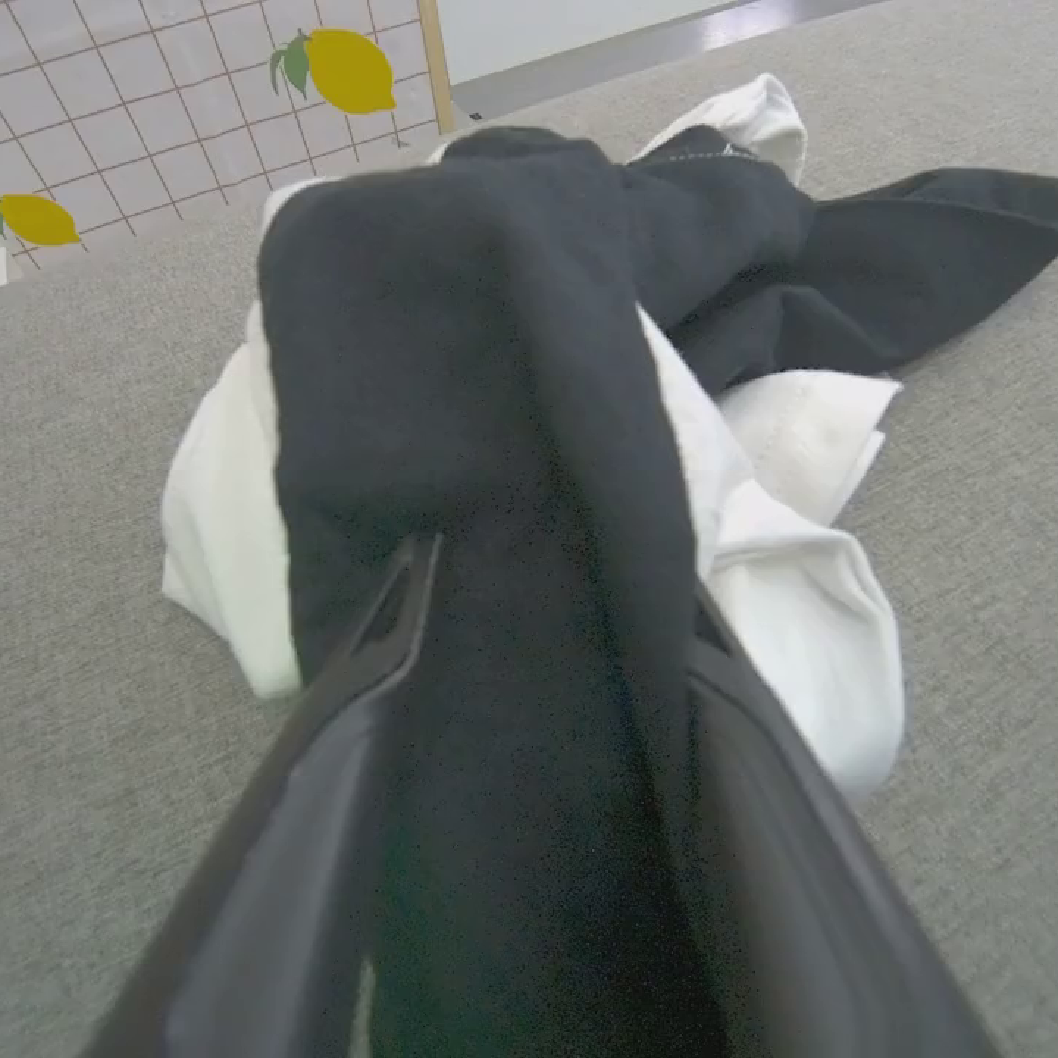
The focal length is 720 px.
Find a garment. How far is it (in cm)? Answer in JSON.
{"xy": [523, 296], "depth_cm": 10.2}
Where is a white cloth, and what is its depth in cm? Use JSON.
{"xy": [779, 445], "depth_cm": 15.7}
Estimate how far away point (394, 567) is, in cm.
9.8
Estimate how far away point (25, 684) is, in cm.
15.8
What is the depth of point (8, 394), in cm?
22.1
